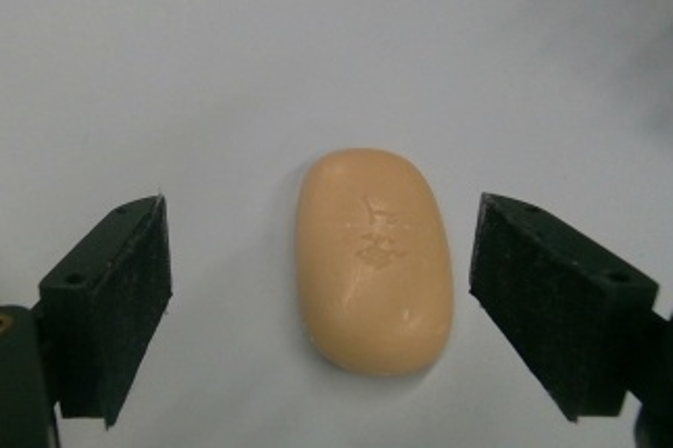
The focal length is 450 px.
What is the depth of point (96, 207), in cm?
19.6
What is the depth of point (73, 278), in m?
0.07
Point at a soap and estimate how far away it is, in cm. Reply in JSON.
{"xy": [374, 274], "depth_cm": 15.8}
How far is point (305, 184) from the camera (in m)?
0.19
